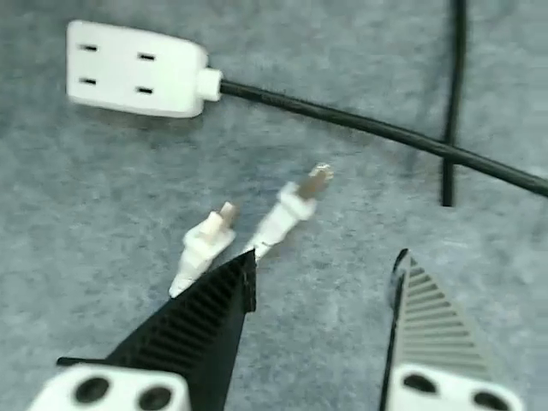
Distance of the spot at pixel (48, 99) from camera < 80 millimetres? Return a boolean.
False
From this vantage point, how far off is the spot at pixel (194, 292)?
107 millimetres
Depth to the spot at pixel (96, 199), please.
178 millimetres
How far apart, point to point, are the white outlet socket at pixel (137, 68) and the spot at pixel (289, 43)?
57 millimetres
Tell me how far into the scene the white outlet socket at pixel (137, 68) sits, measured from the camera.
139 millimetres
Say the depth of the spot at pixel (497, 90).
138 millimetres
Quick one: depth of the spot at pixel (289, 43)?
147 millimetres
